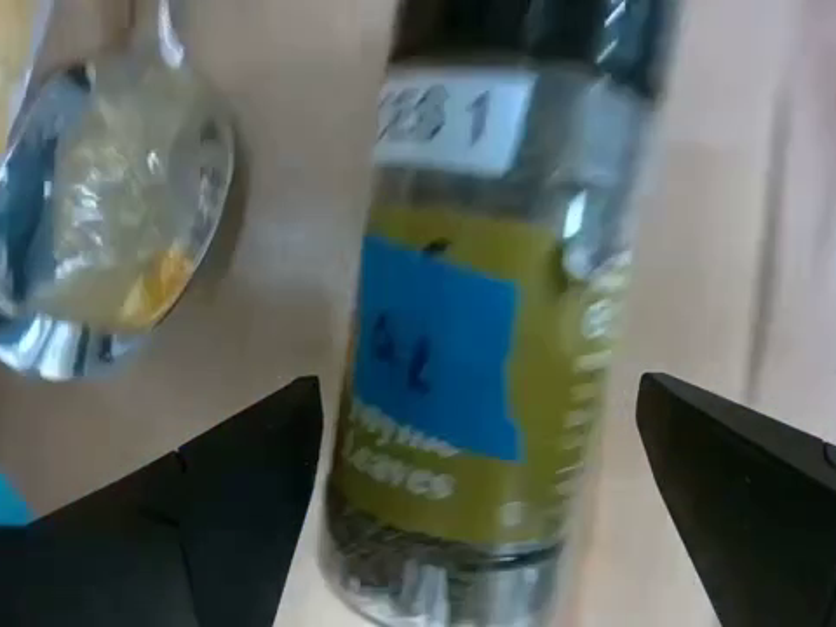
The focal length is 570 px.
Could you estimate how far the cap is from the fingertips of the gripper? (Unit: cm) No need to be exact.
~7 centimetres
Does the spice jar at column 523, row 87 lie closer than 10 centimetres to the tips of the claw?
yes
